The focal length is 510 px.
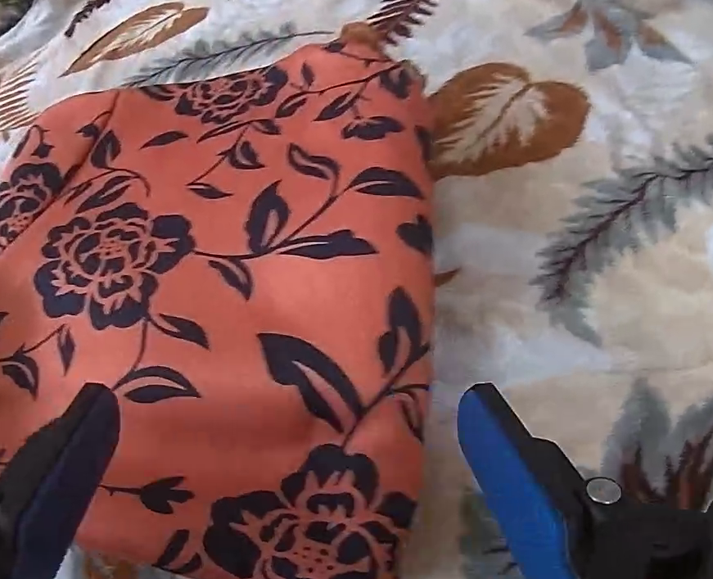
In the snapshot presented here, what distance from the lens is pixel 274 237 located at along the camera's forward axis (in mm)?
209

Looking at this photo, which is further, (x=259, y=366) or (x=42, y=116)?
(x=42, y=116)

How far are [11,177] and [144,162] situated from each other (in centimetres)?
8.0

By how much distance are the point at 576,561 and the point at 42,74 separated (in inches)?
23.71

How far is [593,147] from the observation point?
0.984 feet

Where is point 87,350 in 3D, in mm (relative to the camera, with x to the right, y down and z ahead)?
(-112, 28, 191)

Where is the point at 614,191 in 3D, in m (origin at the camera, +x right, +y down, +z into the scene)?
(0.161, -0.056, 0.278)

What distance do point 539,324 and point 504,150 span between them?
0.445 feet

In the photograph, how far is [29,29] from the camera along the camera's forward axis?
0.469 metres

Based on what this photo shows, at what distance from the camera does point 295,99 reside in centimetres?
26.3

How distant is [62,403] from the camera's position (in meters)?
0.185

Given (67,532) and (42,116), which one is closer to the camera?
(67,532)

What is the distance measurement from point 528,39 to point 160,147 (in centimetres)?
31.2

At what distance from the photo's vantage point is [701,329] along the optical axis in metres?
0.212

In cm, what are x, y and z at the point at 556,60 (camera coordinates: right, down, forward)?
(16.7, -17.8, 35.4)

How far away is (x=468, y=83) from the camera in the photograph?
0.348 metres

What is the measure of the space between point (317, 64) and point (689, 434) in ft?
0.906

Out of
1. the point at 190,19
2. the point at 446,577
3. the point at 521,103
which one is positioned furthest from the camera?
the point at 190,19

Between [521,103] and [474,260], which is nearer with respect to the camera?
[474,260]

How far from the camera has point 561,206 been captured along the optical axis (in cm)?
27.8

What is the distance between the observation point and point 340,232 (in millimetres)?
201

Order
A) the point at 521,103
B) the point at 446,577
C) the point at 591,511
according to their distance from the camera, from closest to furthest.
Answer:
1. the point at 591,511
2. the point at 446,577
3. the point at 521,103

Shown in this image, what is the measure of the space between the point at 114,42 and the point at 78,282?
1.268 ft
